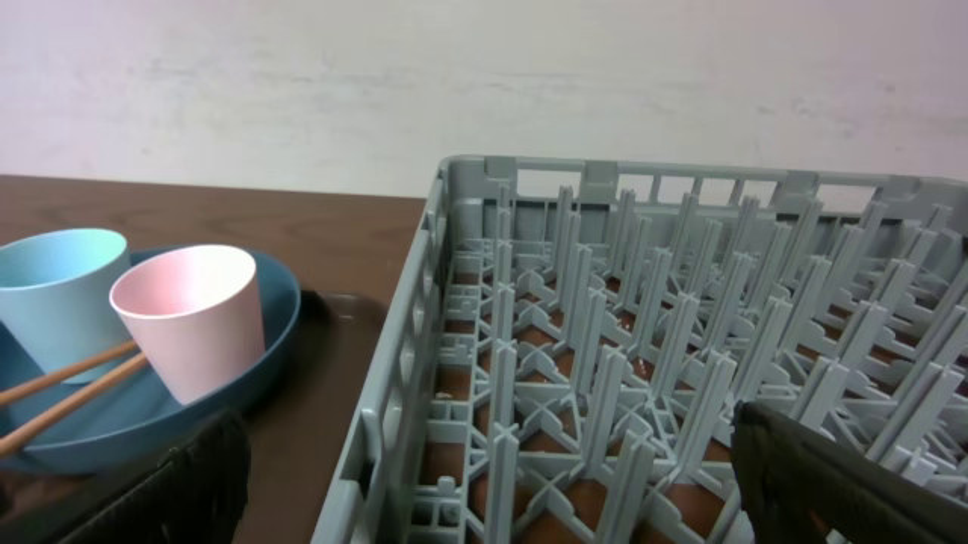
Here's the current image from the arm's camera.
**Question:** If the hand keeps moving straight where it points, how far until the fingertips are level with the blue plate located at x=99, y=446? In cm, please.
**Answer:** The blue plate located at x=99, y=446: 10.5 cm.

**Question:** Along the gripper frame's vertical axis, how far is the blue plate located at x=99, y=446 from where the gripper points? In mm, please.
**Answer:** The up/down offset of the blue plate located at x=99, y=446 from the tool axis, in gripper coordinates, is 104 mm down.

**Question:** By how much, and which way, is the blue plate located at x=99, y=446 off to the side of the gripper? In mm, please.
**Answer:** For the blue plate located at x=99, y=446: 185 mm left.

